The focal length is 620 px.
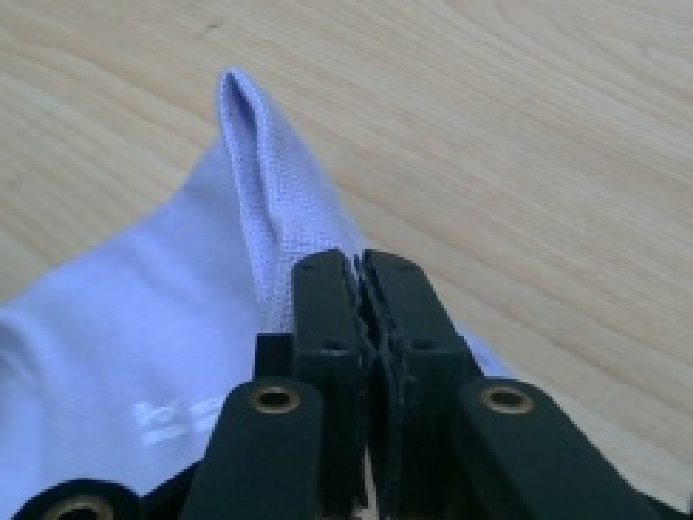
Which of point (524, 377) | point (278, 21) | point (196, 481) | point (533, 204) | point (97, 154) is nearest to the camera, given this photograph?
point (196, 481)

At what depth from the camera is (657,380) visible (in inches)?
5.84

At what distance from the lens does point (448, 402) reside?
7.8 cm

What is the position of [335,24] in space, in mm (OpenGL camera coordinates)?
(-5, 91, -238)

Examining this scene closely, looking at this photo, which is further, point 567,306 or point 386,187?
point 386,187

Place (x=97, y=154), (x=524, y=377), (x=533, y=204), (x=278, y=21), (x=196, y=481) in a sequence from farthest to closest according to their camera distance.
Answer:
(x=278, y=21) → (x=97, y=154) → (x=533, y=204) → (x=524, y=377) → (x=196, y=481)

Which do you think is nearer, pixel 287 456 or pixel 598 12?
pixel 287 456

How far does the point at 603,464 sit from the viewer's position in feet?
0.204

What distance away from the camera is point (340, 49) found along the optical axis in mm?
230

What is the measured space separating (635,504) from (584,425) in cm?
9.4

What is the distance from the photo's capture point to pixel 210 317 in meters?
0.165

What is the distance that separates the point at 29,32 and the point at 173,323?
18.3 centimetres

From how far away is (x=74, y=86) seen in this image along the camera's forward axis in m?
0.239

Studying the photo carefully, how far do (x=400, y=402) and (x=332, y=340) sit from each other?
1.2cm

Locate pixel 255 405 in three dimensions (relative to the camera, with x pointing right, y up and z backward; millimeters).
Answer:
(-10, -16, -68)

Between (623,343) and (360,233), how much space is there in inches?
2.90

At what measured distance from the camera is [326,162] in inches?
7.85

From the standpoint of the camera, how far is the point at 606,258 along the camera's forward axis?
16.8 cm

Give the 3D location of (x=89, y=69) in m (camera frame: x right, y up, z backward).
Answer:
(-0.105, 0.078, -0.243)

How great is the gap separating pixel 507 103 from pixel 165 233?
0.383 feet

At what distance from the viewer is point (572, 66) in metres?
0.210

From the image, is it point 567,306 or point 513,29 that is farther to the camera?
point 513,29
